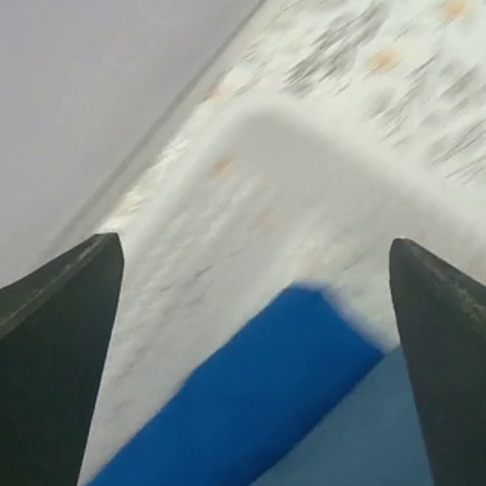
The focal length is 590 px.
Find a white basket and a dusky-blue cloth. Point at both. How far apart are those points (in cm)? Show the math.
White basket: at (278, 203), depth: about 41.0 cm
Dusky-blue cloth: at (267, 385), depth: about 32.9 cm
Offset across the image: about 9.9 cm
Depth offset = 41.0 - 32.9 = 8.1 cm
Distance = sqrt(offset across the image^2 + depth offset^2) = sqrt(9.9^2 + 8.1^2) = 12.8 cm
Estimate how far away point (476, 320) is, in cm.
9.2
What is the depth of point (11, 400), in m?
0.09
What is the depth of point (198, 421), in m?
0.33
